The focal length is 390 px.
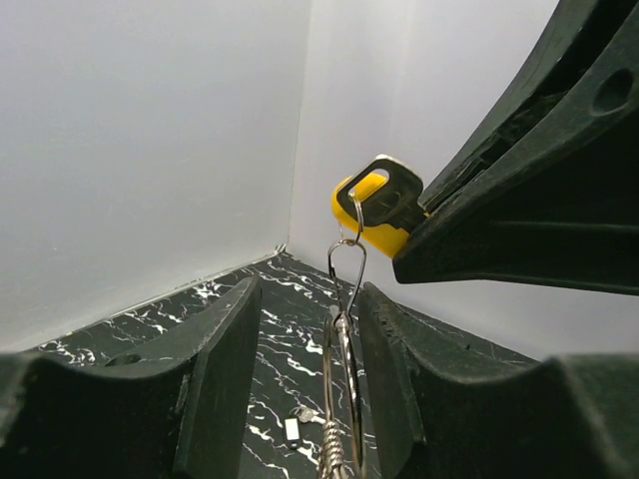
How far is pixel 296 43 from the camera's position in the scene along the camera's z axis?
811 millimetres

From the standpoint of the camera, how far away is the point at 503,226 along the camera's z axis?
0.368 feet

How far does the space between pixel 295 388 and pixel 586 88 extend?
51.0cm

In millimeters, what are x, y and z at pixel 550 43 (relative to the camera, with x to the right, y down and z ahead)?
(67, -56, 108)

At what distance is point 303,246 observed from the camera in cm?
99.0

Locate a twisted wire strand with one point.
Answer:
(331,461)

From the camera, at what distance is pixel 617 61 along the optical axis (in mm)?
80

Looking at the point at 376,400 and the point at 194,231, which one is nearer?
the point at 376,400

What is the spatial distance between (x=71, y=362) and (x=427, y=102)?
27.65 inches

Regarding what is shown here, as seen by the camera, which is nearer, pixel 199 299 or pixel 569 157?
pixel 569 157

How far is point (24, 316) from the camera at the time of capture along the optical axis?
565 mm

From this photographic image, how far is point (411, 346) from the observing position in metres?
0.09

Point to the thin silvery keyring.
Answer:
(344,349)

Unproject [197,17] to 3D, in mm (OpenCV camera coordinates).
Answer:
(-190, -370, 638)

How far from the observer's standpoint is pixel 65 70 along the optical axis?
1.725 ft

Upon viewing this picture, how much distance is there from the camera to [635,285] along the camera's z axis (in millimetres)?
106

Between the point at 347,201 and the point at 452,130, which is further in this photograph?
the point at 452,130

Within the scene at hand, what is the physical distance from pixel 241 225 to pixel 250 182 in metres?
0.10

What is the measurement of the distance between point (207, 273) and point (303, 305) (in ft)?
0.74
